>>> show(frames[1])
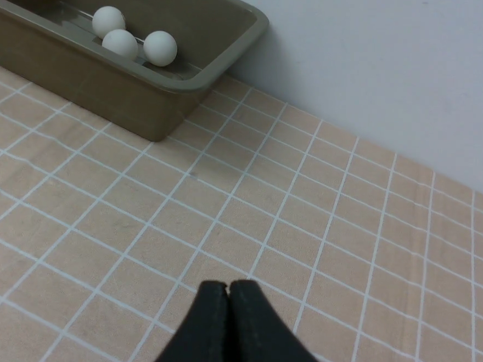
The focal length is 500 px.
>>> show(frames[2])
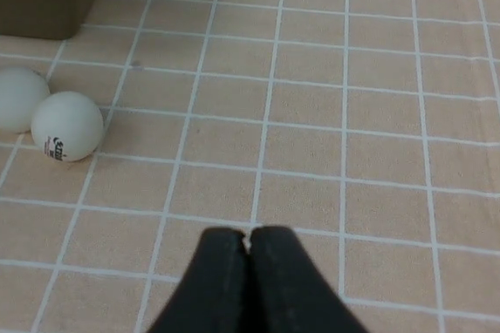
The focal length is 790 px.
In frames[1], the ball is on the left.
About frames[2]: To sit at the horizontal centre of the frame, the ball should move right.
